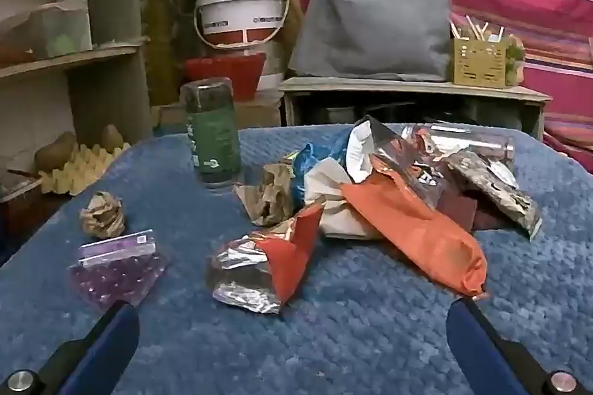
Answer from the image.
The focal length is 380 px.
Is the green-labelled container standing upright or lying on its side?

Standing upright

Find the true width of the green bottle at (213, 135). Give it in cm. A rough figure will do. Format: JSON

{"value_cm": 6}

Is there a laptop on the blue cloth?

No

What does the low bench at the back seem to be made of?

Wood

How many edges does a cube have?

A cube has twelve edges.

